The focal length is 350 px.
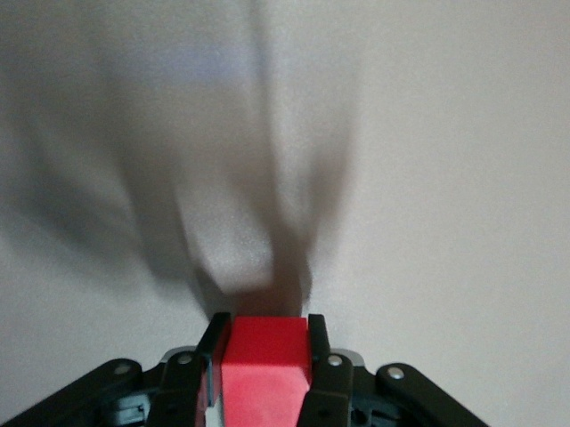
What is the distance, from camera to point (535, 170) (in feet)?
0.496

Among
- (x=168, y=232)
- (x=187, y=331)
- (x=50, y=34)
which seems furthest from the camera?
(x=187, y=331)

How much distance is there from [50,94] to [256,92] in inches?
2.73

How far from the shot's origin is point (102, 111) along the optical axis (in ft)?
0.393

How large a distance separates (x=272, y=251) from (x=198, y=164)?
4.9 centimetres

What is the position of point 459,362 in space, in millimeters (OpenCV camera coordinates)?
(97, 82, 193)

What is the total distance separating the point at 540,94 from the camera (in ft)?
0.450

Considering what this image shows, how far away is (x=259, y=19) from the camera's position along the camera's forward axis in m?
0.114

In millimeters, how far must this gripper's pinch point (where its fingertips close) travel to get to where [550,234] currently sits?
149

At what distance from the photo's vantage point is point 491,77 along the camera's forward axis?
0.132 metres

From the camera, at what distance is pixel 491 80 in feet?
0.435

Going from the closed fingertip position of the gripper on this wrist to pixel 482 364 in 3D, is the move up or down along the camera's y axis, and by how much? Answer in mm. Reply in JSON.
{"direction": "down", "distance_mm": 22}

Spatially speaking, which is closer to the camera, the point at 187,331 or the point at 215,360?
the point at 215,360

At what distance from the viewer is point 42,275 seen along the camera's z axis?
0.466ft

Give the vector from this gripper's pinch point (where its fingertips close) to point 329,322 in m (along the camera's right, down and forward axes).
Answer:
(0.031, -0.010, 0.007)

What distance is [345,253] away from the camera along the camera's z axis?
0.157m

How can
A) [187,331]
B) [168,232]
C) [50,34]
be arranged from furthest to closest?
[187,331] → [168,232] → [50,34]

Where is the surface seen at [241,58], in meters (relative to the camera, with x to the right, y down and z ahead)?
(-0.016, -0.055, 0.119)

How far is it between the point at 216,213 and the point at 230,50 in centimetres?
6.1

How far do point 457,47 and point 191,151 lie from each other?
10.6 centimetres

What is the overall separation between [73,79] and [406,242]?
0.146 metres

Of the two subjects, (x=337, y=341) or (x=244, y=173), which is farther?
(x=337, y=341)

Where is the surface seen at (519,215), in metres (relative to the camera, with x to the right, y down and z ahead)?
(0.108, -0.001, 0.160)

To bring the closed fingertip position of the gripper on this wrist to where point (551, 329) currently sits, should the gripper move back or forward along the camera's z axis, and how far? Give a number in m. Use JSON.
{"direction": "forward", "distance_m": 0.028}

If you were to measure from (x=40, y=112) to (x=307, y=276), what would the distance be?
120mm

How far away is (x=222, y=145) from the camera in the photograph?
130 millimetres

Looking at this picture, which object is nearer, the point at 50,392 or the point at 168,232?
the point at 168,232
